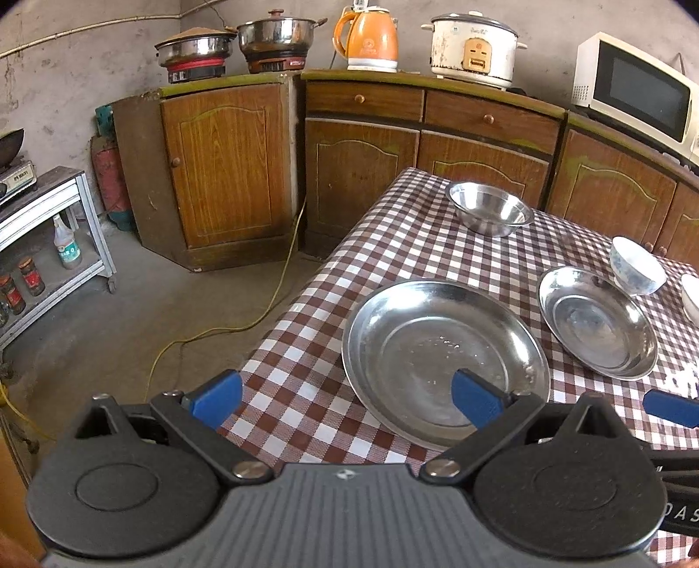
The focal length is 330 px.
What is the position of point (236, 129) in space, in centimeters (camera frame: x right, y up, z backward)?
(-33.8, 50.9, -85.2)

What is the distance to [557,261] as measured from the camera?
46.7cm

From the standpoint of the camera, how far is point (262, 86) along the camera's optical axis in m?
0.792

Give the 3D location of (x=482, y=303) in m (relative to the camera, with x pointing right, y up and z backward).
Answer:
(0.158, -0.008, -0.356)

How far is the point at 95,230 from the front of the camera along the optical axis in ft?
2.850

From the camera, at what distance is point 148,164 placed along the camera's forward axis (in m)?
0.909

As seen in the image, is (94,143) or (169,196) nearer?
(169,196)

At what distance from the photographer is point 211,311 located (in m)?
0.989

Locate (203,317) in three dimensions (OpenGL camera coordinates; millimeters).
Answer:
(-458, -64, -966)

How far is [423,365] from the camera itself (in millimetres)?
311

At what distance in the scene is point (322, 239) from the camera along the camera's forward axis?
1157 mm

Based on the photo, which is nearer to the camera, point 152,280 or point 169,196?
point 169,196

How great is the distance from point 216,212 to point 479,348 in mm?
957

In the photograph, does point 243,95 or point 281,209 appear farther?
point 281,209

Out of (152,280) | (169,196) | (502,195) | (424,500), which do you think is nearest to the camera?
(424,500)

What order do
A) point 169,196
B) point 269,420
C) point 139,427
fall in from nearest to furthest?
point 139,427, point 269,420, point 169,196

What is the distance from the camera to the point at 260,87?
0.791 metres

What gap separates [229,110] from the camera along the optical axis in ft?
2.641

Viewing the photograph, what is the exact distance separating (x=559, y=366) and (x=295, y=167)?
3.199 ft

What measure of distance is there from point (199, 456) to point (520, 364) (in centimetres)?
32.8

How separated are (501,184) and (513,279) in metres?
0.484

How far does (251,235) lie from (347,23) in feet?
2.814

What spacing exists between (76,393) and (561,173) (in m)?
1.507
